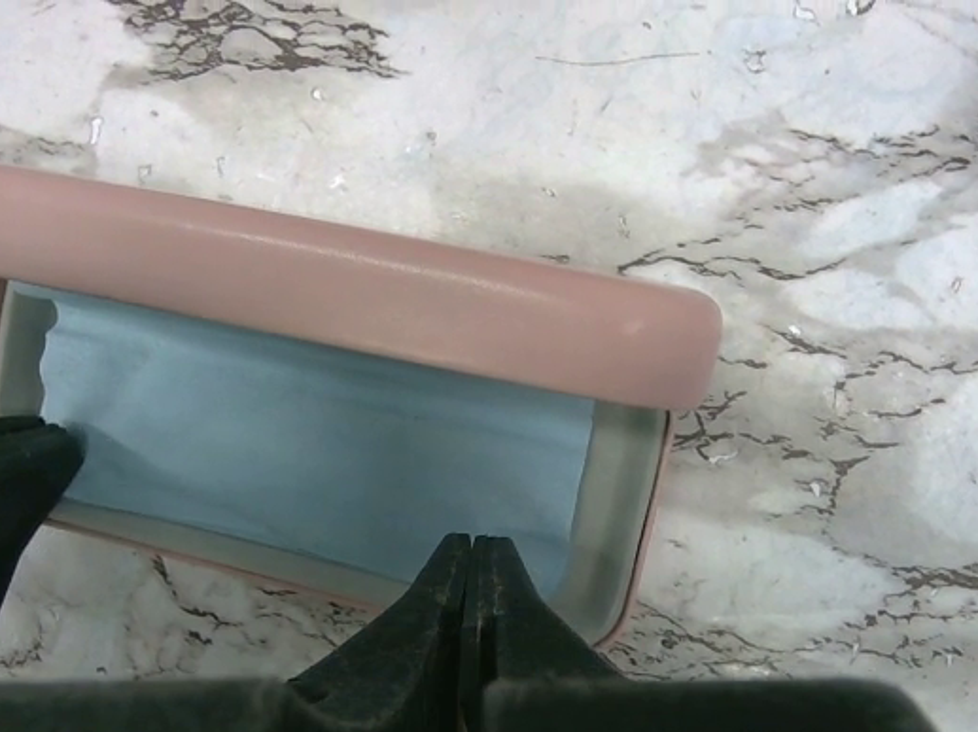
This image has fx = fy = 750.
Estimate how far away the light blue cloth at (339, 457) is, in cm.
18.9
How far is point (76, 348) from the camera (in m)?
0.186
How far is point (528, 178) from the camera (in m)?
0.169
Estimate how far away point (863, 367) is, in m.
0.161
